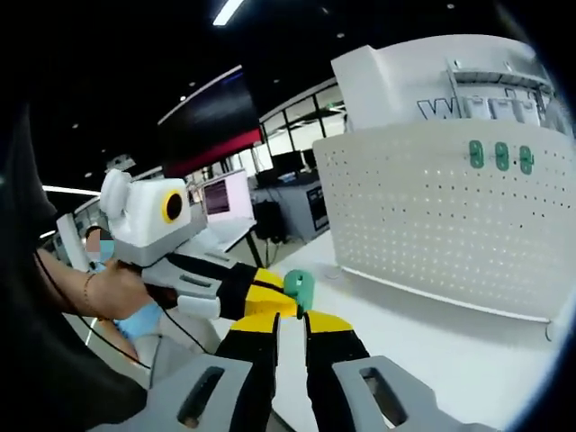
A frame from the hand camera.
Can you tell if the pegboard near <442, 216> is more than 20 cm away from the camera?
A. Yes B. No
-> A.
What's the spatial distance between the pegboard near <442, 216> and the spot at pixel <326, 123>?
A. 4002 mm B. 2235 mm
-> A.
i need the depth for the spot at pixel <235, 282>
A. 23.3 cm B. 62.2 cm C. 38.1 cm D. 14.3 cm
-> D.
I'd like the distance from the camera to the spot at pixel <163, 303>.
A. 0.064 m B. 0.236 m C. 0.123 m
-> C.
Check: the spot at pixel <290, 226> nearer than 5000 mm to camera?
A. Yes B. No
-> A.
